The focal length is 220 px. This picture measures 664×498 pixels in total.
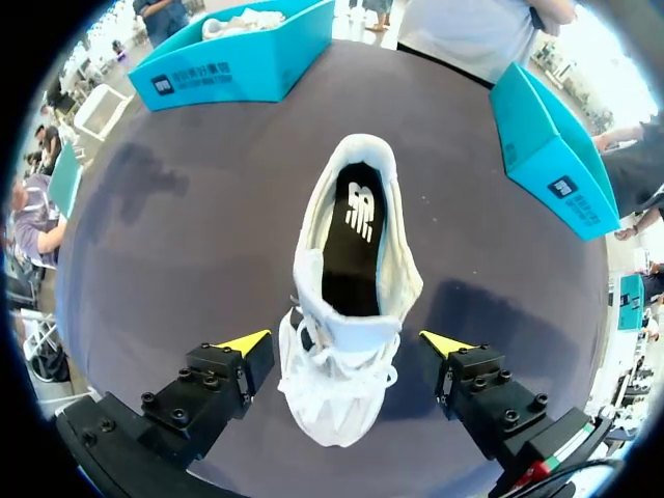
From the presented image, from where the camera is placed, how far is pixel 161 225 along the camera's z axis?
0.226m

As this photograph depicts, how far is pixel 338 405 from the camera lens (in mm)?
142

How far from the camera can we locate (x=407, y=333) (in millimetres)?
232

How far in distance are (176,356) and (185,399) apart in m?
0.238

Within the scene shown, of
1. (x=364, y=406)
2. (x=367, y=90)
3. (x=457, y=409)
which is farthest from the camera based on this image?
(x=367, y=90)

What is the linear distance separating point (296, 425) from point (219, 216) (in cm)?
27.3

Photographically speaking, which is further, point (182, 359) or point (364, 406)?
point (182, 359)

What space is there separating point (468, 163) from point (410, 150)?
0.105 meters

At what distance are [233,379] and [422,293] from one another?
0.219 meters

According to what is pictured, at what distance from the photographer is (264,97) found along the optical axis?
0.267m

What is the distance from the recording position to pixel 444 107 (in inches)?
12.41

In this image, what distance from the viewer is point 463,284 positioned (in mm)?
250

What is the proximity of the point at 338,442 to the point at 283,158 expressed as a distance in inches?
13.09

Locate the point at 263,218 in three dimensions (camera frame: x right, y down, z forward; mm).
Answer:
(-98, -43, 241)

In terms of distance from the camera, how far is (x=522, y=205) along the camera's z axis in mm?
290

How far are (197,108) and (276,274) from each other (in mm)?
365

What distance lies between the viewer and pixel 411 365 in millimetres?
224

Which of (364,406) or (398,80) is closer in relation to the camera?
(364,406)

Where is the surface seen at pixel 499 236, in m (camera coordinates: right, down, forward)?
(0.230, -0.029, 0.270)

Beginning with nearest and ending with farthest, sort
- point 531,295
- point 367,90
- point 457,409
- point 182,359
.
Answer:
point 457,409
point 182,359
point 531,295
point 367,90

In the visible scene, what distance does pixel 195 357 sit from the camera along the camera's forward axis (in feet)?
0.217

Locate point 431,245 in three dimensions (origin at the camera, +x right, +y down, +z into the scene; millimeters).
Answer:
(104, -12, 255)

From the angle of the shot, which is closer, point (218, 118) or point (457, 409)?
point (457, 409)
